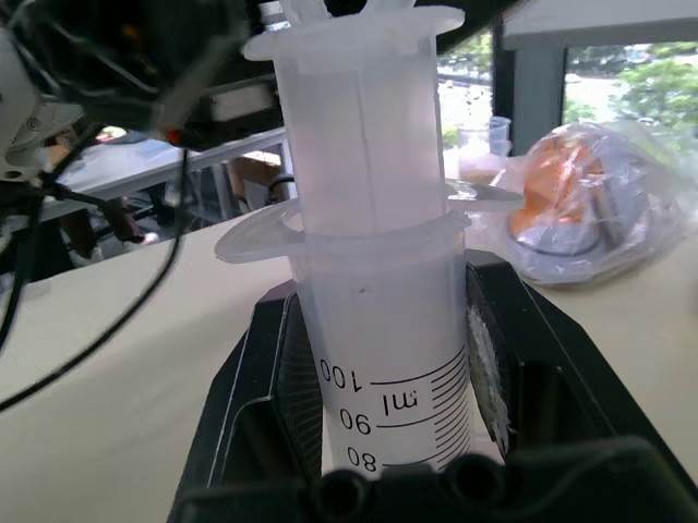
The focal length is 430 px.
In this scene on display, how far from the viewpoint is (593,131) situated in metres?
0.42

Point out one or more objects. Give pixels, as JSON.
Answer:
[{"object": "large clear plastic syringe", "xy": [376, 274]}]

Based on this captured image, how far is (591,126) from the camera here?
1.392ft

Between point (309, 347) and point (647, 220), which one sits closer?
point (309, 347)

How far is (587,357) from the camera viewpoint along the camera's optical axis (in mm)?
62

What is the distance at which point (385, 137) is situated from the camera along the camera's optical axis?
6.9cm

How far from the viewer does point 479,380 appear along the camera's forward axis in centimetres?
8.1

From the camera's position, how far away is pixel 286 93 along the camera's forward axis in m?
0.07

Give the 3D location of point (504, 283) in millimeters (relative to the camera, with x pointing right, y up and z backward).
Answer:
(28, -4, -76)

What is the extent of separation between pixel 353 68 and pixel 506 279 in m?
0.04

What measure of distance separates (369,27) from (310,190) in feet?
0.09

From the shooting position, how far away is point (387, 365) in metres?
0.08

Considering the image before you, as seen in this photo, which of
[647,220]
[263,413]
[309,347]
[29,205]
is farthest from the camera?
[647,220]

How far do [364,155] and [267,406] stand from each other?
0.135ft

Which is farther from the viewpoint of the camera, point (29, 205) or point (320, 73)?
point (29, 205)

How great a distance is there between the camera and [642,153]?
0.38 metres

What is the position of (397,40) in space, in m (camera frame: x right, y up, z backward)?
(0.008, 0.033, -0.065)

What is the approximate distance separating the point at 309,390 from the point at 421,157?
0.04m
